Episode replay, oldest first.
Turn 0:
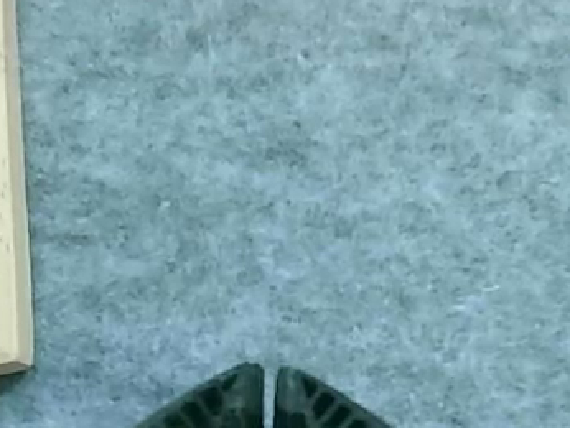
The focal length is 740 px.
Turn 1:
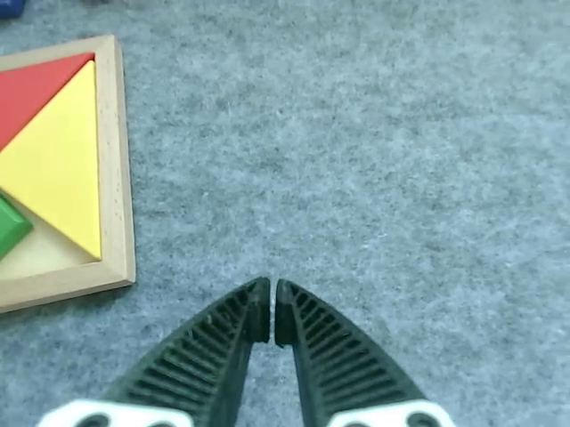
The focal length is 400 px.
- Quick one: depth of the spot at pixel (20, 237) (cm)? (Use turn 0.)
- 16.7 centimetres
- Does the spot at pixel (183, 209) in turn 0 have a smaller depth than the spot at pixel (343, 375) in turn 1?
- no
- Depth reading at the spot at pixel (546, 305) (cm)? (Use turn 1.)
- 14.6 centimetres
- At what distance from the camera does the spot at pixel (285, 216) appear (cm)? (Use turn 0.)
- 16.8 centimetres
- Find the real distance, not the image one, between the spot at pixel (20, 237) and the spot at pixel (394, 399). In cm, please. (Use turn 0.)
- 8.9 centimetres
